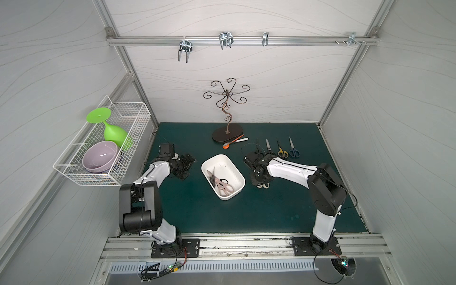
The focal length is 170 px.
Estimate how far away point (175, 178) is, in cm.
86.3
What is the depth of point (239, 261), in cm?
72.7
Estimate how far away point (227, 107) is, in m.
1.015
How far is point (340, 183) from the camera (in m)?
0.521
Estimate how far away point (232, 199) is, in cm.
89.2
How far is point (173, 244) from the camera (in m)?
0.638
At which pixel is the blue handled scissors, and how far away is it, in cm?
(293, 152), 107.4 cm
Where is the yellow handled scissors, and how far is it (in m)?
(282, 154), 1.076 m
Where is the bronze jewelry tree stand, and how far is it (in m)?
(230, 133), 1.165 m
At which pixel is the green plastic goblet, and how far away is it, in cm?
(118, 135), 64.2 cm
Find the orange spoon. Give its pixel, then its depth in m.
(225, 145), 1.112 m
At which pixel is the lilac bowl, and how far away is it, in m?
(99, 156), 0.628 m
